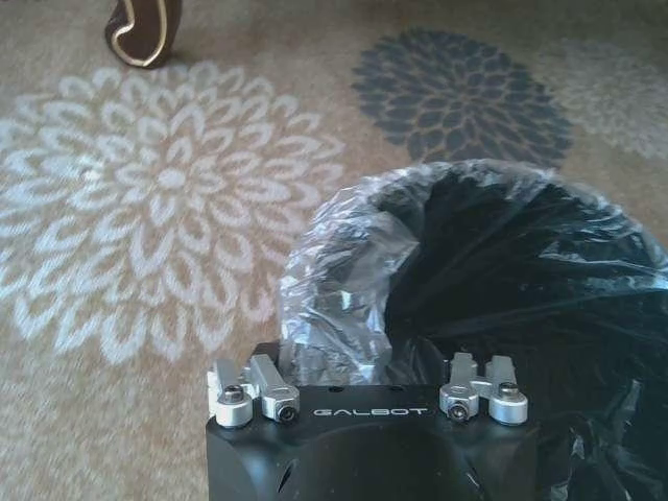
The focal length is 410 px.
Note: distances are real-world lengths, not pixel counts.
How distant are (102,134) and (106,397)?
0.324m

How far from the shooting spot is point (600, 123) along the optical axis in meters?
0.715

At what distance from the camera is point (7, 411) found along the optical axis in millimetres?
346

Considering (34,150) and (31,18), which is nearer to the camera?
(34,150)

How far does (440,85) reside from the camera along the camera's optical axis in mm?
685

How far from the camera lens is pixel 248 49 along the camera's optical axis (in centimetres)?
63.8

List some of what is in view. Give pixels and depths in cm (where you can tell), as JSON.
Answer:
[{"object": "bin", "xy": [501, 271]}, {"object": "table leg", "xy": [140, 30], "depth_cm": 53.1}]

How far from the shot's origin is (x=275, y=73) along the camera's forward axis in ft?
2.041

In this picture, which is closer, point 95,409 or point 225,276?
point 95,409

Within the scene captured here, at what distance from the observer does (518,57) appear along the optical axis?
2.533ft

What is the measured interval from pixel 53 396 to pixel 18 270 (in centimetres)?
13.7

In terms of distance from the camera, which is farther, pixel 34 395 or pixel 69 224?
pixel 69 224

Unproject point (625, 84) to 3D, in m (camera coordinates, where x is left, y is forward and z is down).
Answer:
(-0.564, 0.795, -0.337)

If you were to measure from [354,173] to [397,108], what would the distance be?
0.525 feet

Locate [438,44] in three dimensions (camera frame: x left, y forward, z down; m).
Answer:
(-0.187, 0.745, -0.388)

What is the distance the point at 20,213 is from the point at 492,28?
0.849m

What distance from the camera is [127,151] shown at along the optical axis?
0.501 m

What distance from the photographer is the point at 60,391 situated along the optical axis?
0.360 m
